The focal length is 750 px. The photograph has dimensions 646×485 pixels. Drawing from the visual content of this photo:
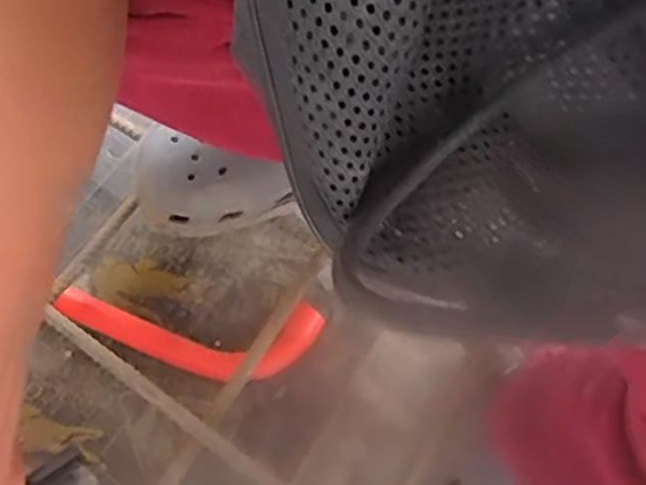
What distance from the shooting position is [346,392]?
0.707m

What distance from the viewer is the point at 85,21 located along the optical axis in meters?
0.253

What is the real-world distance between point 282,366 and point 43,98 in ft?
1.474

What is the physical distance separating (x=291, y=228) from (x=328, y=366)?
0.134 metres

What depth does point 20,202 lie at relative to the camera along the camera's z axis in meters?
0.273

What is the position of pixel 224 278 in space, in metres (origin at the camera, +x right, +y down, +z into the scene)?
(-0.097, 0.033, 0.727)

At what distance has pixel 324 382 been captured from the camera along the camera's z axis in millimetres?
699

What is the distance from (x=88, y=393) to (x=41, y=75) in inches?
17.58

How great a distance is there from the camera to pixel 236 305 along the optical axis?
71.1cm

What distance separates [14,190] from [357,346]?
48.1 cm

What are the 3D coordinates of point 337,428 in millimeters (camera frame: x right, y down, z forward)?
(6, 159, 697)

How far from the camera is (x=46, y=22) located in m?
0.242

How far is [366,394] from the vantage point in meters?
0.709

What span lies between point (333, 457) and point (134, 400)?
7.02 inches

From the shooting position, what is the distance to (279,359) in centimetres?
66.7

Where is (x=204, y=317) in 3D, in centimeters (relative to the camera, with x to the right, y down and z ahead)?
(-11.3, 6.9, 70.3)

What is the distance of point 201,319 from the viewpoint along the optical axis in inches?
27.62
